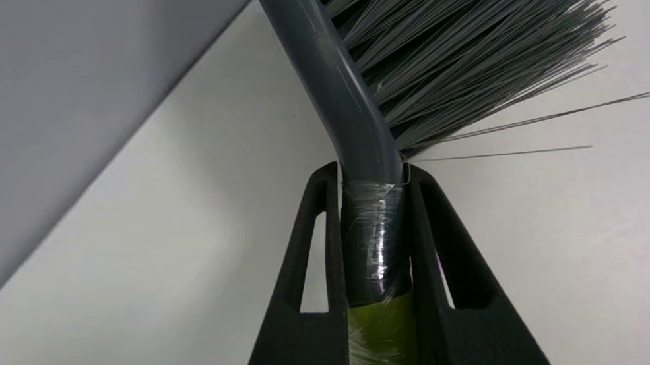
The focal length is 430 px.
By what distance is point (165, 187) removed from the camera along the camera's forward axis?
0.200m

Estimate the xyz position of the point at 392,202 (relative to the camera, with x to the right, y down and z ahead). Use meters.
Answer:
(0.017, 0.005, 0.108)

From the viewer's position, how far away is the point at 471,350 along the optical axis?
6.9cm

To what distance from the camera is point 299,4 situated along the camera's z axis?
0.105 m

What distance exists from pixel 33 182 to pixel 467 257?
178 mm

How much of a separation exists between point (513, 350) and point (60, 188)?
0.647ft

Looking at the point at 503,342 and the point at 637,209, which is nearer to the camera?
the point at 503,342

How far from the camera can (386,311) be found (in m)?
0.099

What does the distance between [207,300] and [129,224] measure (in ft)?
0.174

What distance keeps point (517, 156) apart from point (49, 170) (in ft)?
0.653

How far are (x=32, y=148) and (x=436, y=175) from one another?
164 millimetres

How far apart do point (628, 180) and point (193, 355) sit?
0.192 meters

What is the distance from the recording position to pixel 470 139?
0.185 meters

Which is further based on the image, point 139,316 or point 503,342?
point 139,316

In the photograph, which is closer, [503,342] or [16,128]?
[503,342]

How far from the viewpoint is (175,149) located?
8.12 inches

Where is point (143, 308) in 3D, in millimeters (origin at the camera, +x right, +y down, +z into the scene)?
(-78, 55, 184)

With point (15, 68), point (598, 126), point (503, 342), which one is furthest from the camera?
point (598, 126)

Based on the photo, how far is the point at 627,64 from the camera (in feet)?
0.606

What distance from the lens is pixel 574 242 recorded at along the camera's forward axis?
6.44 inches

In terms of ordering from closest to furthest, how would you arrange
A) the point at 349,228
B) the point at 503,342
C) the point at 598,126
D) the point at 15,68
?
the point at 503,342
the point at 349,228
the point at 15,68
the point at 598,126

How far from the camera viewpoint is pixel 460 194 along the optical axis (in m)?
0.177

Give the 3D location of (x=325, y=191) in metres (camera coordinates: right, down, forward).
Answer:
(0.000, 0.002, 0.113)
